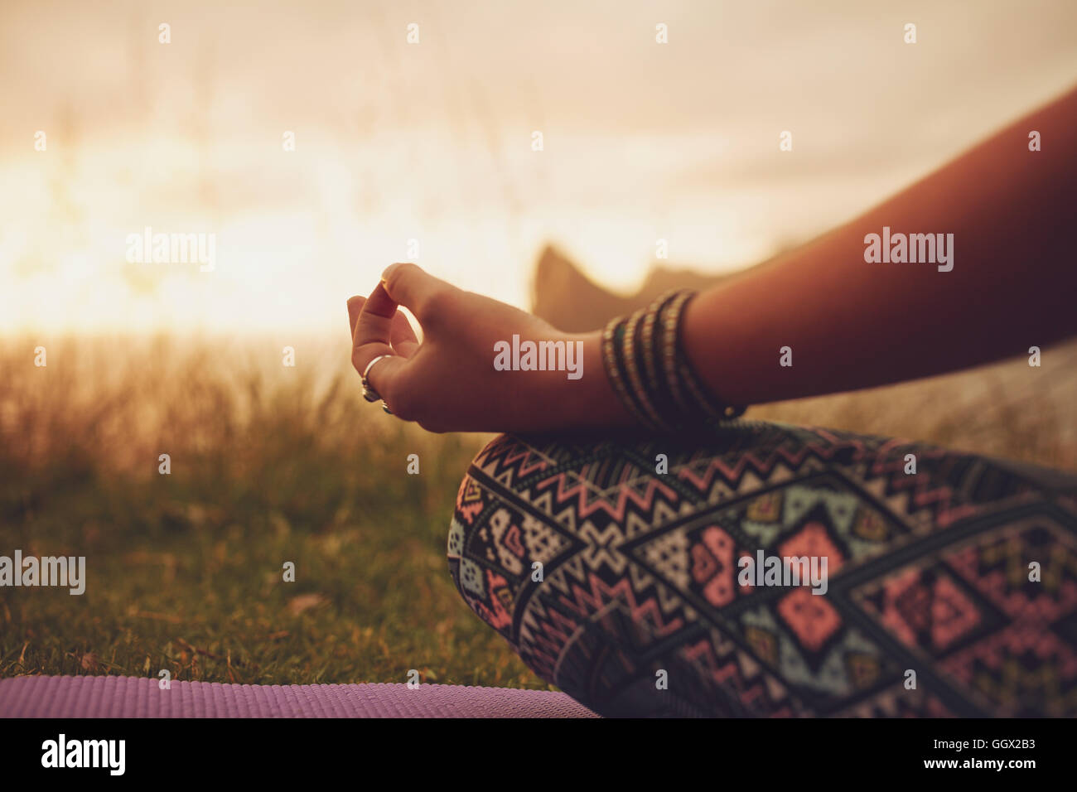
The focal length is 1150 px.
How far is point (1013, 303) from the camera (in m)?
0.51
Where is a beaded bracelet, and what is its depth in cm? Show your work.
Position in the image: (659, 368)
Edge pixels: (630, 314), (690, 426)
Apparent size = √((690 - 630)² + (426 - 314)²) = 127 px
True size ≈ 6.4 cm
Distance from the camera = focal length × true size / apparent size = 1150 × 6.4 / 127 = 58.0 cm
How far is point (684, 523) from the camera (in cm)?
57.3
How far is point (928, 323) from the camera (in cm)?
52.7
